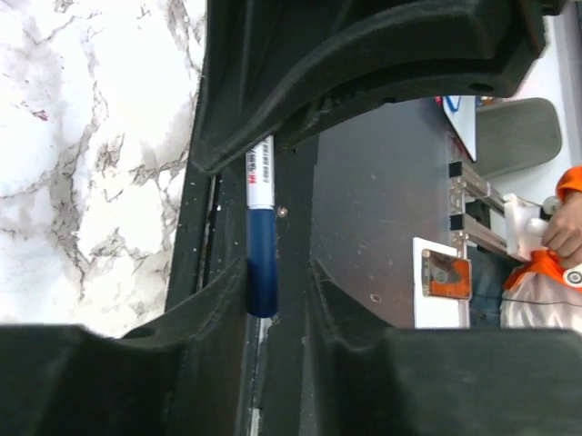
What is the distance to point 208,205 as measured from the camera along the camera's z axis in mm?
323

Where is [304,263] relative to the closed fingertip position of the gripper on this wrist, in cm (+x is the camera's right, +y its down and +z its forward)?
(1.8, 2.7, 24.4)

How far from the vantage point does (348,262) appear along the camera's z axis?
45.1cm

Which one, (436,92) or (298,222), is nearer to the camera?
(436,92)

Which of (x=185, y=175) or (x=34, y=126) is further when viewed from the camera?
(x=185, y=175)

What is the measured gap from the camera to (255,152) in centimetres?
13.8

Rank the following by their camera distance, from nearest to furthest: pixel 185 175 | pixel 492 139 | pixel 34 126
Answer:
pixel 34 126
pixel 185 175
pixel 492 139

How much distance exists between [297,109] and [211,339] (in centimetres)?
8.9

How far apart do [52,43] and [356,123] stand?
1.184 ft

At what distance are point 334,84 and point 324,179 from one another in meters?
0.326

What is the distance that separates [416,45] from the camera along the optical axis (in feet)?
0.286

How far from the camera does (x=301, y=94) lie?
114mm

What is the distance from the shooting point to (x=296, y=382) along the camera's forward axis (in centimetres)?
36.3

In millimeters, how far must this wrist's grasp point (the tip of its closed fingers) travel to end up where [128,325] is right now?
169

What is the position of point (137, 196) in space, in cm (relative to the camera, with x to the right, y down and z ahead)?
(-12.1, -2.0, 27.6)

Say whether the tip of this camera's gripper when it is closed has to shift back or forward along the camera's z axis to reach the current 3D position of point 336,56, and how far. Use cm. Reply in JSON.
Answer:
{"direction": "back", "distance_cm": 5.2}

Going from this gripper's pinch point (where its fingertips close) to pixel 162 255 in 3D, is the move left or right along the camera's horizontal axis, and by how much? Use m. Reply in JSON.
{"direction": "left", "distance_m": 0.098}

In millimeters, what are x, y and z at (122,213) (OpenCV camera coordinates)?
(-129, -6, 266)

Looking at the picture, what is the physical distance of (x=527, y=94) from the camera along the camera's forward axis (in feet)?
6.708

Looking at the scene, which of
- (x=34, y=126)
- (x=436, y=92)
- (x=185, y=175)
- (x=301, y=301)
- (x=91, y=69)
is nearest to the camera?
(x=436, y=92)

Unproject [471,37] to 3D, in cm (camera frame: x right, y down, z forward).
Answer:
(4.0, -4.1, 7.8)

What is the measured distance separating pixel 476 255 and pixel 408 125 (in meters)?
0.447

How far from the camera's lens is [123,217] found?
0.266 metres

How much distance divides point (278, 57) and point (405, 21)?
2.11 inches

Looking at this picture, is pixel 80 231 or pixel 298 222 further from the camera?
pixel 298 222

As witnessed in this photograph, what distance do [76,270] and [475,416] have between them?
267 mm

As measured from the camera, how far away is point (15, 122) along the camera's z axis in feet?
0.742
